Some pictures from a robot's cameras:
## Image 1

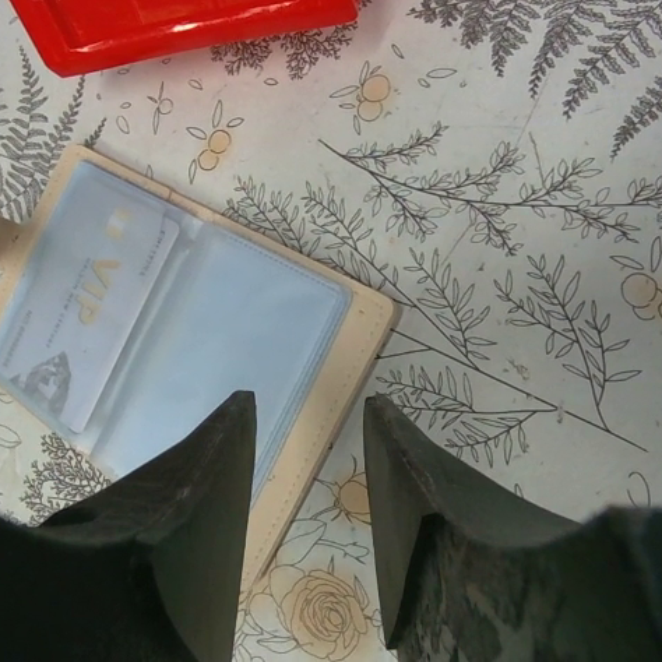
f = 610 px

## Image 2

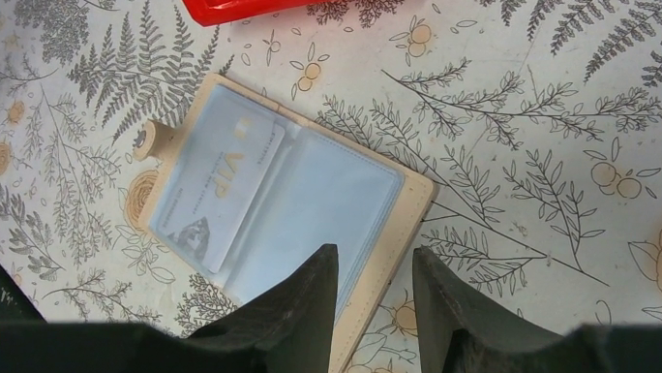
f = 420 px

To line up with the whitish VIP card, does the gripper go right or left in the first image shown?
left
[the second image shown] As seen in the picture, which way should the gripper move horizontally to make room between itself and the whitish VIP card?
right
